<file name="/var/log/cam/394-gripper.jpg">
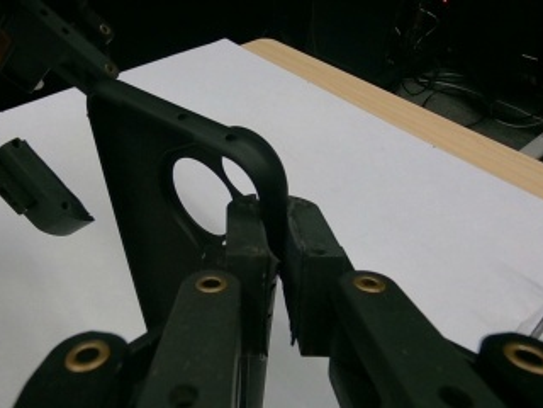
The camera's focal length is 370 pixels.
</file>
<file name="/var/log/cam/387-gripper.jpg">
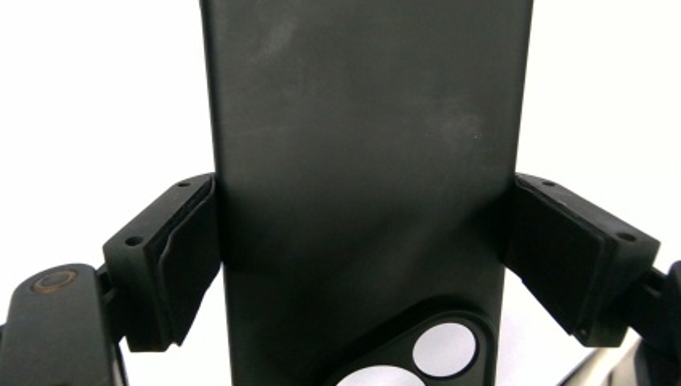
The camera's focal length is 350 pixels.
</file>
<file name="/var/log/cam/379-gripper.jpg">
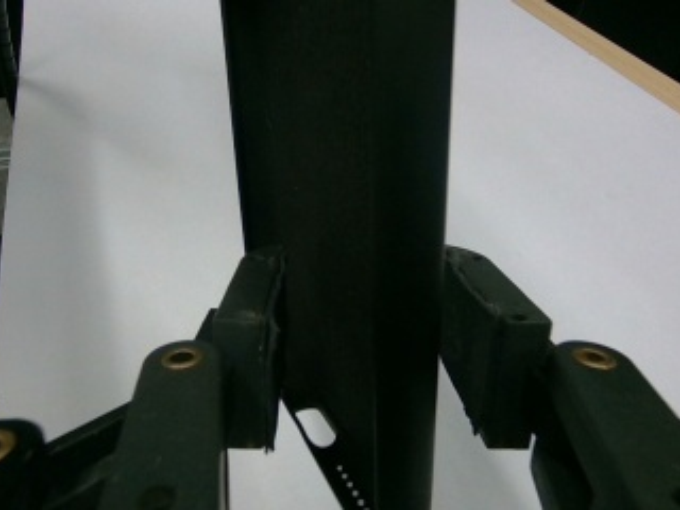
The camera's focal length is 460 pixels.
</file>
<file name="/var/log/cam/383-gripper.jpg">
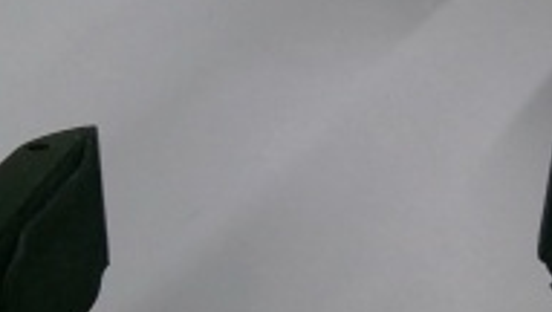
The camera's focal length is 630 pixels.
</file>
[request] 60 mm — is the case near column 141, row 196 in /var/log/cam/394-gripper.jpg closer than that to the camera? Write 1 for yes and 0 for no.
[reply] 0
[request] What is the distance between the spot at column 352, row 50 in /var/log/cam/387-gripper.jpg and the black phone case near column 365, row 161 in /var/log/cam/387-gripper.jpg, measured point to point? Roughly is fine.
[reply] 24 mm
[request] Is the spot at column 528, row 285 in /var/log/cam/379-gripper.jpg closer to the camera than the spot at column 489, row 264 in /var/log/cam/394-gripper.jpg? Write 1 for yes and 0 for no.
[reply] 1
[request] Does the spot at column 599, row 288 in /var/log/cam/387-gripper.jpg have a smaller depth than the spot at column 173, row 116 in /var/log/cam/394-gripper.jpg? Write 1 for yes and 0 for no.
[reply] 1
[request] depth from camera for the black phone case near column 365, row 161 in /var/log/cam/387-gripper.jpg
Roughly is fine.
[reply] 81 mm
